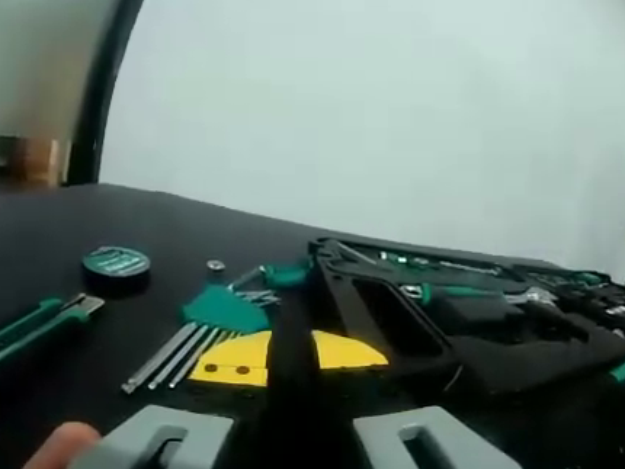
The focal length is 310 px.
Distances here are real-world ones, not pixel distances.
Q1. Find the distance between point x=128, y=47 and point x=333, y=202. Tell me briefly.
A1. Estimated: 60.4 centimetres.

Q2. Find the distance between point x=313, y=295 and point x=134, y=12. Tell me briefly.
A2. Estimated: 75.6 centimetres.

Q3. Find the distance between point x=201, y=282 and point x=446, y=21. Tell me briefly.
A3. Estimated: 75.6 centimetres.

Q4. Would you say point x=446, y=21 or point x=115, y=235 is farther from the camera? Answer in a sentence.
A4. Point x=446, y=21, it's more distant.

